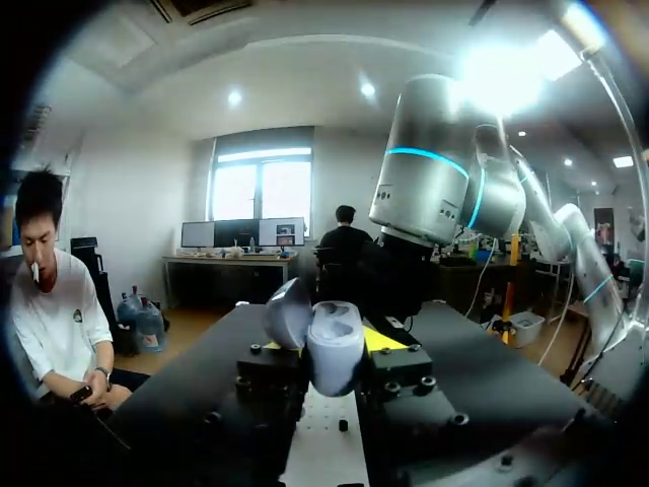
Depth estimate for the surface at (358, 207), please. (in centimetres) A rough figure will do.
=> 284 centimetres.
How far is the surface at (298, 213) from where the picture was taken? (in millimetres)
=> 2880 millimetres.
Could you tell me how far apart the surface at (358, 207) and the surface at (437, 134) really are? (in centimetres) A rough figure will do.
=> 272 centimetres.
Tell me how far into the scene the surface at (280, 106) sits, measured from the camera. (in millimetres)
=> 2146 millimetres.
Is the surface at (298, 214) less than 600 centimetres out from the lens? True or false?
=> True.
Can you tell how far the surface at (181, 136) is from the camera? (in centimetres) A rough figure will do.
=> 219 centimetres.
